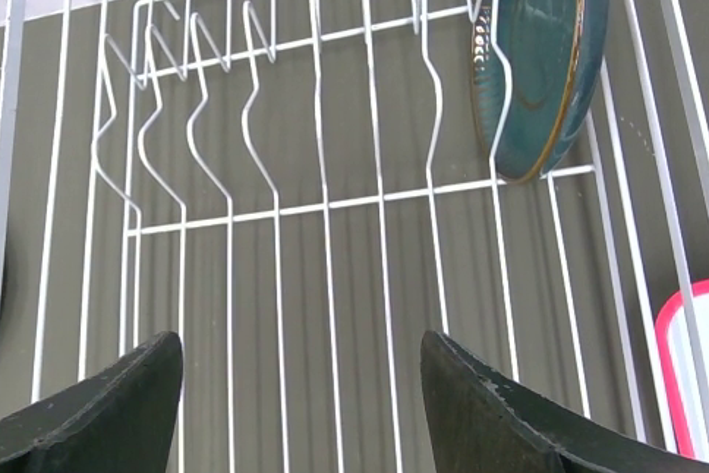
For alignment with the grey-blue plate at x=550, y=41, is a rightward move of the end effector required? Yep
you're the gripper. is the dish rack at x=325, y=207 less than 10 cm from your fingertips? Nope
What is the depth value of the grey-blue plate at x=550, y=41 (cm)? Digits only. 25.1
